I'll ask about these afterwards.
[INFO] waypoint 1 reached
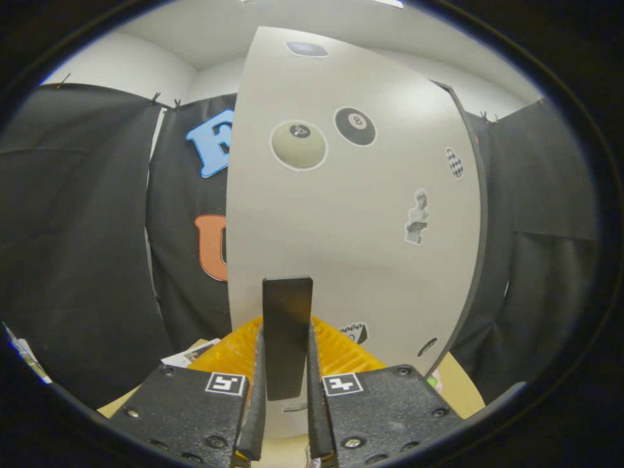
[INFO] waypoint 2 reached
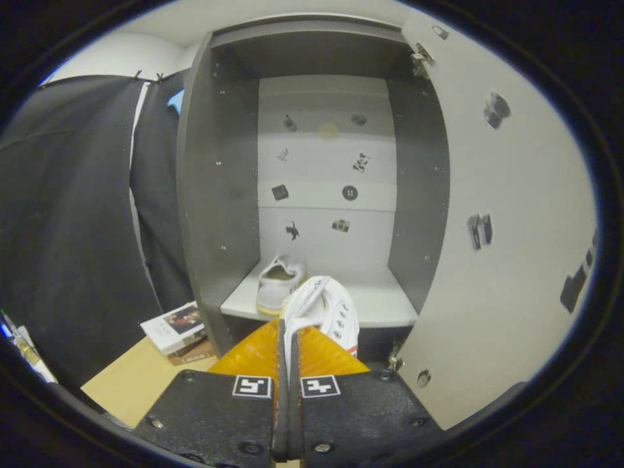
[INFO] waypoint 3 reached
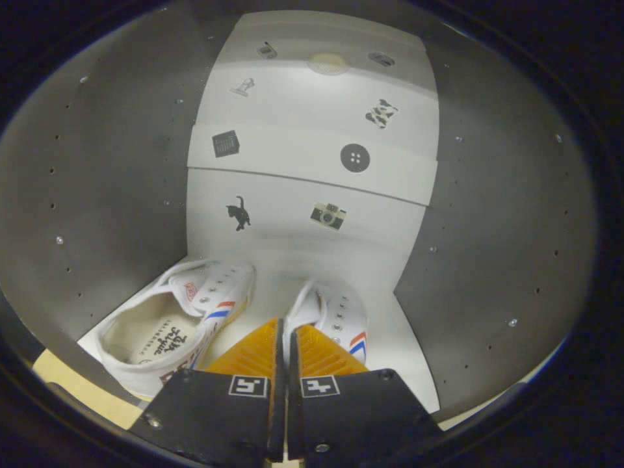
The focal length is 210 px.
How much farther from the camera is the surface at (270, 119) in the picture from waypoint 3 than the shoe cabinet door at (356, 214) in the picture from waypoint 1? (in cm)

4 cm

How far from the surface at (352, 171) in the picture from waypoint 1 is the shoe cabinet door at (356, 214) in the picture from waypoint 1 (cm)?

5 cm

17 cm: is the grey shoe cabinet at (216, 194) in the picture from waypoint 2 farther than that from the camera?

yes

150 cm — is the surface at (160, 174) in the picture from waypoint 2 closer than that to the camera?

yes

